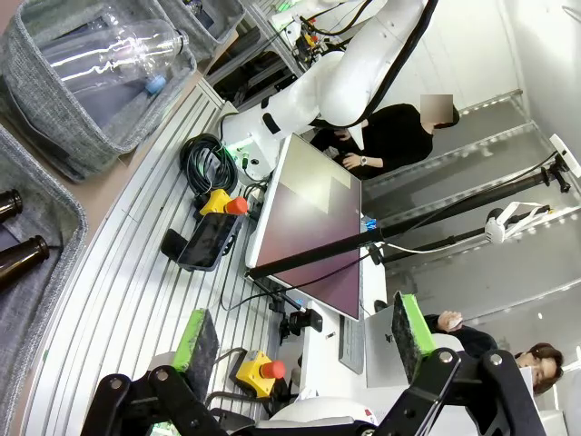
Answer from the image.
the spot at (395, 204) camera distance	335.5 cm.
extra depth of the spot at (289, 74) over the spot at (300, 343)	125.4 cm.
distance from the spot at (395, 204) to the spot at (112, 85)	324.2 cm.
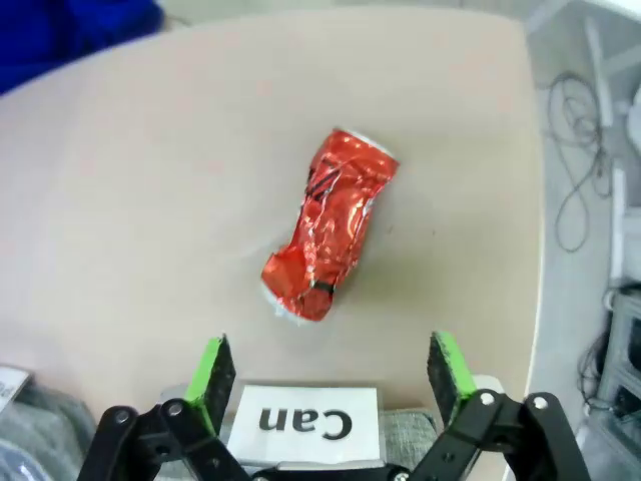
the spot at (85, 161) camera distance	27.5 cm.
extra depth of the spot at (34, 244) over the spot at (469, 72)	4.6 cm.
distance from the spot at (477, 23) to the spot at (469, 72)	4.9 cm.
